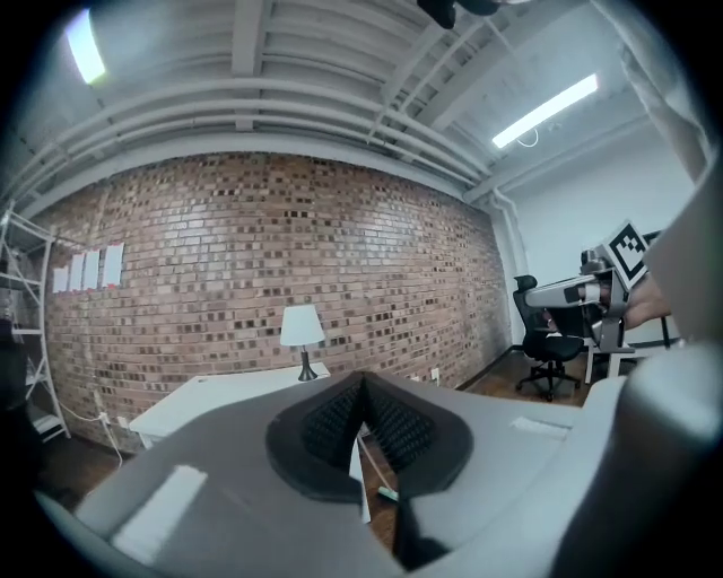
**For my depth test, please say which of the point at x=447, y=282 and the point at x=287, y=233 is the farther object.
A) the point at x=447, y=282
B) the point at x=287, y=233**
A

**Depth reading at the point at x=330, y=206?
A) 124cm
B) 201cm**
A

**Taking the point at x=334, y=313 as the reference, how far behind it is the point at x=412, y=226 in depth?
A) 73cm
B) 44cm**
B

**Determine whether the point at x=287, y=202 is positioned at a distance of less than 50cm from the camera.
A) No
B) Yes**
A

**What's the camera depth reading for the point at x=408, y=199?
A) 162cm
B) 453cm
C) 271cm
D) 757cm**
A

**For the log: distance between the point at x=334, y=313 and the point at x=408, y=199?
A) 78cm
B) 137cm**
B

